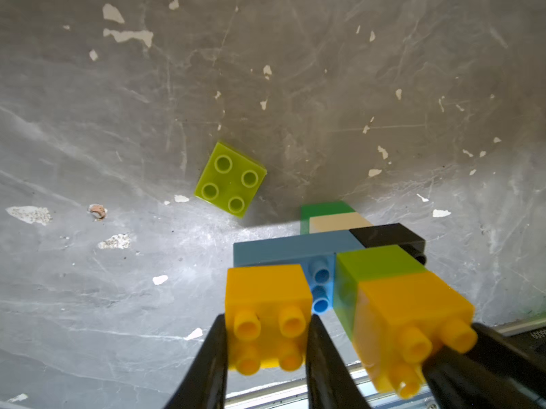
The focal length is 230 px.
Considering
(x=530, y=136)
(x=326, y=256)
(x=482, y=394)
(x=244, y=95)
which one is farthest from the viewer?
(x=530, y=136)

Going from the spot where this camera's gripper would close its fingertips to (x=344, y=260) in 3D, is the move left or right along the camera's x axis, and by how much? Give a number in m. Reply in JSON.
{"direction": "right", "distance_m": 0.036}

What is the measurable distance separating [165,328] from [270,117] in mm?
166

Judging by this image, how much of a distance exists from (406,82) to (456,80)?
36 millimetres

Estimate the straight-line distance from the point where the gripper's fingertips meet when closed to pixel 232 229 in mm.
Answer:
75

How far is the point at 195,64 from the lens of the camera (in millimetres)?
122

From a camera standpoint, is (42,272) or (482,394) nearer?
(482,394)

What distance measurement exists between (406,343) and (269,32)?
0.480 ft

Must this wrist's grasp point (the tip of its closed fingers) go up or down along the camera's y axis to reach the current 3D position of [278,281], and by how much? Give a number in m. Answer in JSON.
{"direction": "up", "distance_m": 0.020}

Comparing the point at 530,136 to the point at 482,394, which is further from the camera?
the point at 530,136

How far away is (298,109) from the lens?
0.141 meters

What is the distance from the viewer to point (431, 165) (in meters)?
0.172

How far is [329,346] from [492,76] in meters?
0.195

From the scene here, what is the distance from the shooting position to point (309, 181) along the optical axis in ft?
0.517

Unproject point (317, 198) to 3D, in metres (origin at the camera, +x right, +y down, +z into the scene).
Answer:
(0.031, -0.004, 0.163)

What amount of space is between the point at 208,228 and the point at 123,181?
2.30 inches

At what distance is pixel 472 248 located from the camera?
207 millimetres

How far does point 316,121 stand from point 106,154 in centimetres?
12.8

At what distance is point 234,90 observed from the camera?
0.130 meters

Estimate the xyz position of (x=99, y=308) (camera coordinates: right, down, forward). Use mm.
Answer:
(-125, 70, 159)

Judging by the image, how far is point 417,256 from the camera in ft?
0.383

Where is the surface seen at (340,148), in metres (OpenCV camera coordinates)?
(0.045, -0.035, 0.154)

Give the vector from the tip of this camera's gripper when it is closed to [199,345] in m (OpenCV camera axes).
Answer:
(-0.056, 0.059, 0.091)

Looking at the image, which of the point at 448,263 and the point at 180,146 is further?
the point at 448,263

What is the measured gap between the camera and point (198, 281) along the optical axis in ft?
0.547

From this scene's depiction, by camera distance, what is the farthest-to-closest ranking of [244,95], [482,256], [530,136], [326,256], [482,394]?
1. [482,256]
2. [530,136]
3. [244,95]
4. [326,256]
5. [482,394]

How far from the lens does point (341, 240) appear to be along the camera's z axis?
0.120 metres
